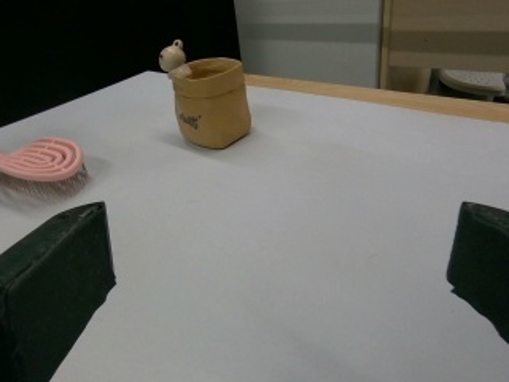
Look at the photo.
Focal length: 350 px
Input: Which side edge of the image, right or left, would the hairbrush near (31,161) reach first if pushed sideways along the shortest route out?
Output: left
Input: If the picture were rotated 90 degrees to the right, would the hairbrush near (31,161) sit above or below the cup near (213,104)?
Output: above
